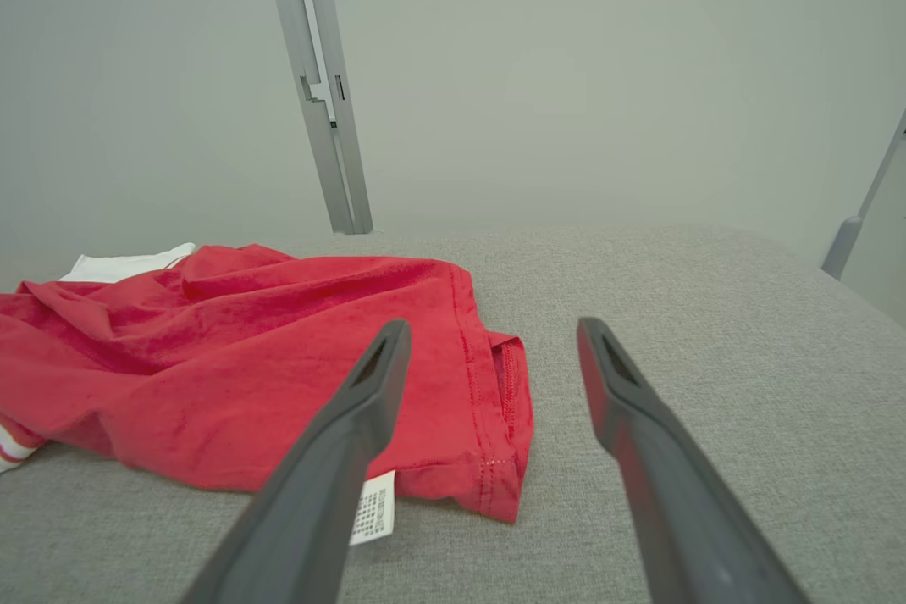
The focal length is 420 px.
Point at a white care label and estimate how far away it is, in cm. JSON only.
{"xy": [374, 520], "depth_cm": 17.1}
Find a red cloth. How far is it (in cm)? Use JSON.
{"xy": [175, 368], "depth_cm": 22.2}
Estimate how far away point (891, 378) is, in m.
0.27
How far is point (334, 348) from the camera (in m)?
0.25
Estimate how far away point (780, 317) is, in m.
0.32
